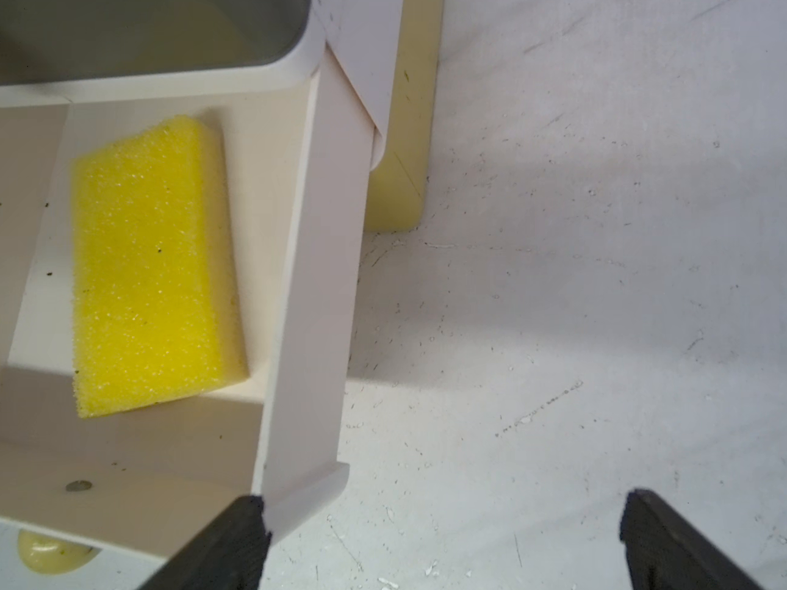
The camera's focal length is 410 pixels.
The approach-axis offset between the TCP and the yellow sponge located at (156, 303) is 9cm.
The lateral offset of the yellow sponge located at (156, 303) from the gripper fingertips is 12cm to the left.
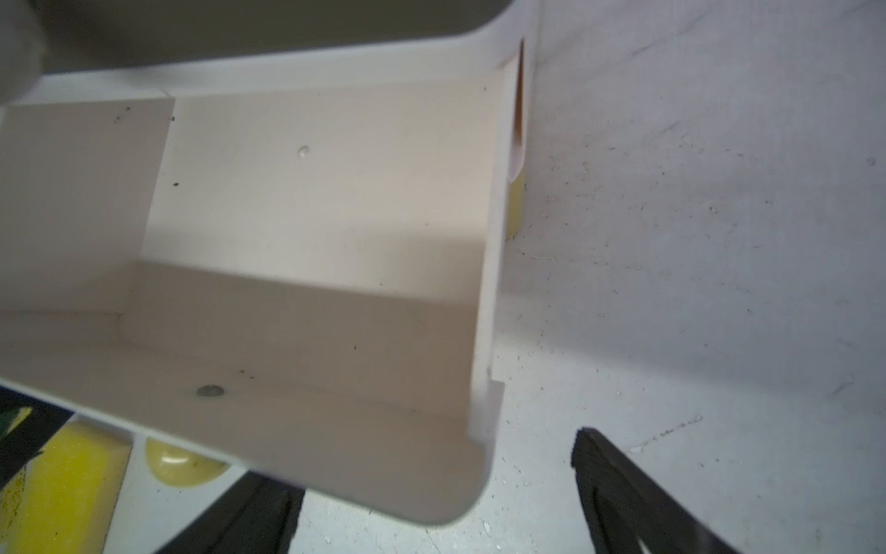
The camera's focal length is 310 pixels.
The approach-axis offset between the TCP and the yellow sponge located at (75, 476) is 8cm.
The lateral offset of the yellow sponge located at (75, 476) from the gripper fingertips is 27cm to the left.
